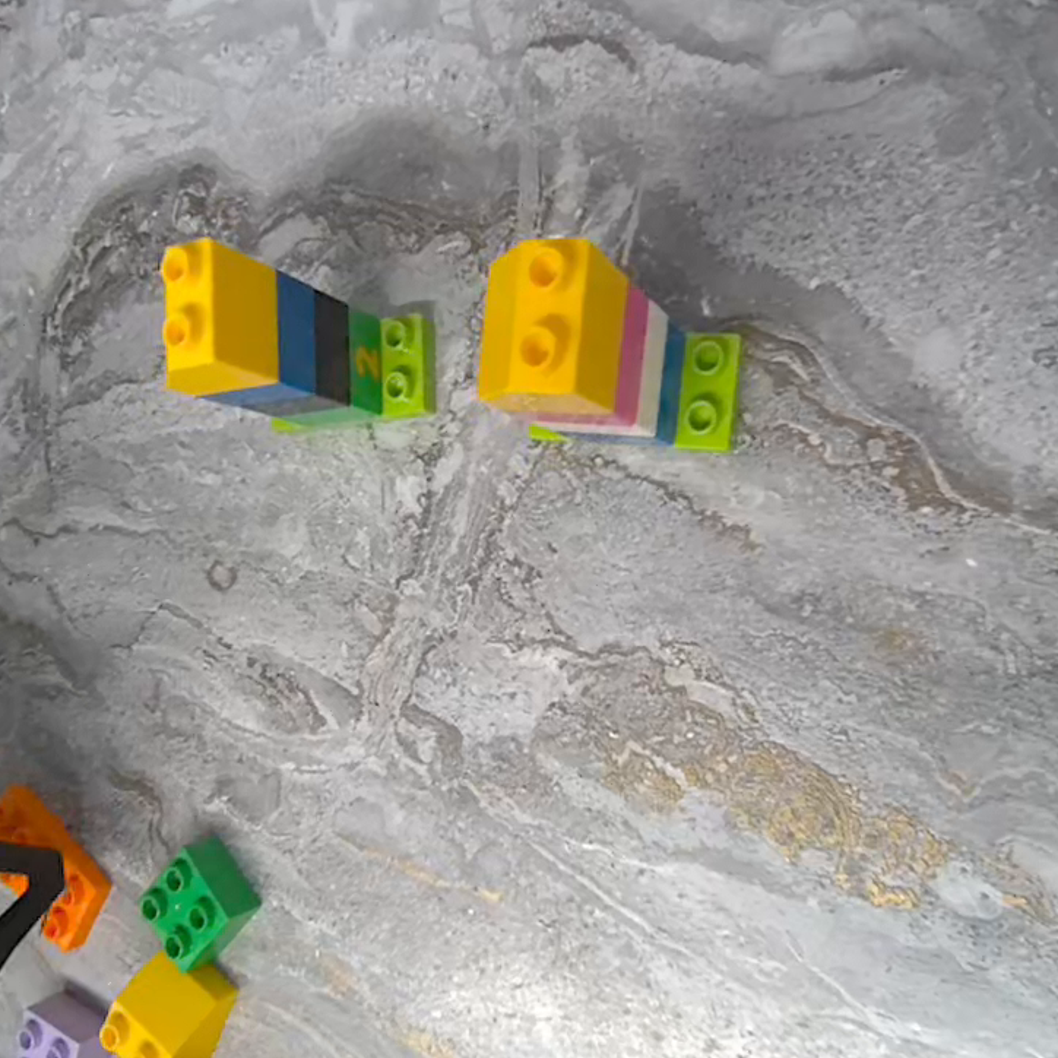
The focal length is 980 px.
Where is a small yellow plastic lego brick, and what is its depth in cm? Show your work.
Location: (164, 1022)
Opposite edges: (128, 985), (211, 1052)
Apparent size = sqrt((211 - 128)^2 + (1052 - 985)^2) = 107 px
Actual size ≈ 3.9 cm
Depth = focal length * actual size / apparent size = 980 * 3.9 / 107 = 35.7 cm
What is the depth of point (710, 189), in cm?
29.8
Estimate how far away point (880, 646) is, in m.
0.275
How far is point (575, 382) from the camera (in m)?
0.215
